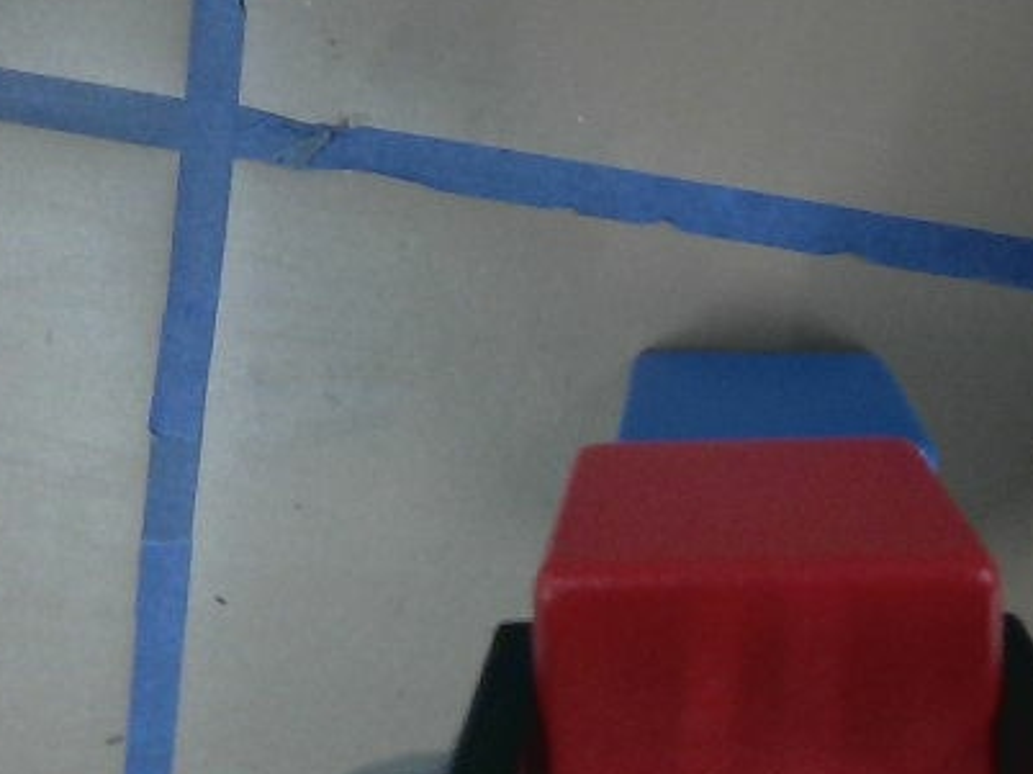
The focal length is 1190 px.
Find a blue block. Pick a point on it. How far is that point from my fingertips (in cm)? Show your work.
Where the fingertips would meet: at (755, 690), depth ≈ 16.0 cm
Blue block: at (764, 397), depth ≈ 20.5 cm
Forward = object depth − fingertip depth = 20.5 − 16.0 = 4.5 cm
Right of the fingertips ≈ 0.5 cm
Down from the fingertips ≈ -3.4 cm
Distance = √(forward² + right² + down²) = √(4.5² + 0.5² + (-3.4)²) = 5.7 cm
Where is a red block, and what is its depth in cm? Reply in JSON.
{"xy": [769, 623], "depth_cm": 13.0}
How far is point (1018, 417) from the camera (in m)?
0.23
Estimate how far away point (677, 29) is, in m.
0.22
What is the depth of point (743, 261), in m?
0.23
